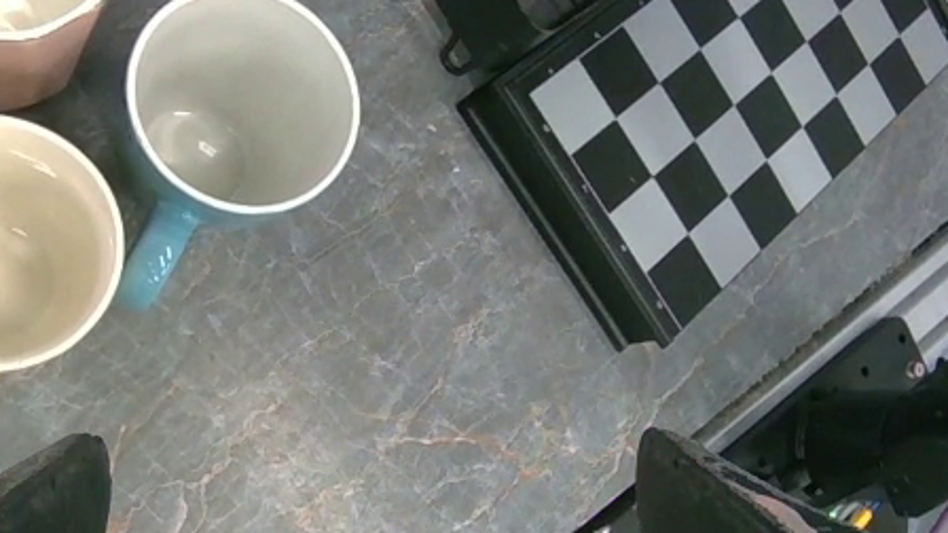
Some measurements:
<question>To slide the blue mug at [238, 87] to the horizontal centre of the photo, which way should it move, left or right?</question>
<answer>right</answer>
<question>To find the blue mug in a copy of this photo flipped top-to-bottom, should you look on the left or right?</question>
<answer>left</answer>
